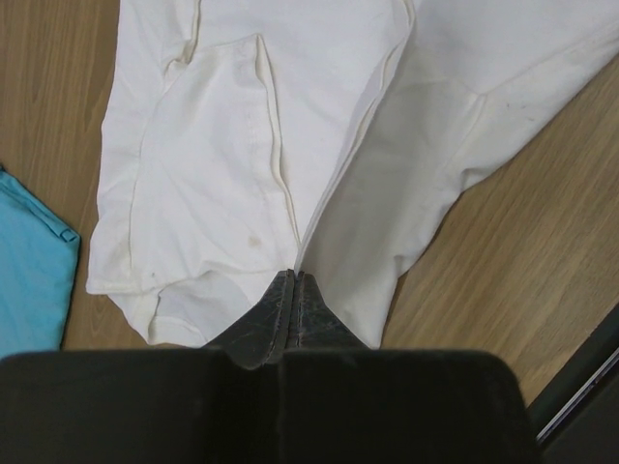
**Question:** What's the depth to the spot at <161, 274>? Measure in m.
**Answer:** 0.367

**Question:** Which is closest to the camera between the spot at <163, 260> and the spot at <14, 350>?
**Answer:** spot at <163, 260>

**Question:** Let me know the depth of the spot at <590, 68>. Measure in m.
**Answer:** 0.199

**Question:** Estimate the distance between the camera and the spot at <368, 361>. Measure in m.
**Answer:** 0.033

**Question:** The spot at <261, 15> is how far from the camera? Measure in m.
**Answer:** 0.280

